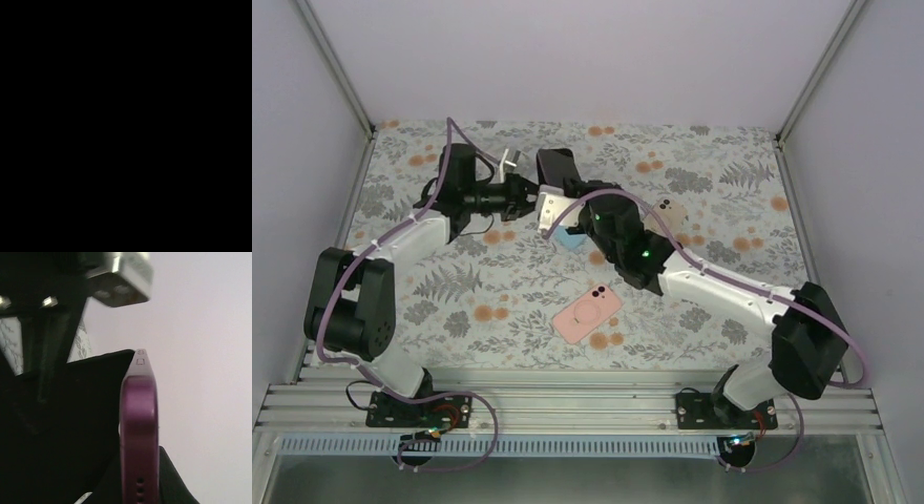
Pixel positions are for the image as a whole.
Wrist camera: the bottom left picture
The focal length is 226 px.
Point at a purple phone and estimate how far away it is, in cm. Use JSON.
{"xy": [138, 425], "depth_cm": 6.1}
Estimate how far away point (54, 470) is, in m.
0.11
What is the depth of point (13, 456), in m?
0.10
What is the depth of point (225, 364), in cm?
47.2
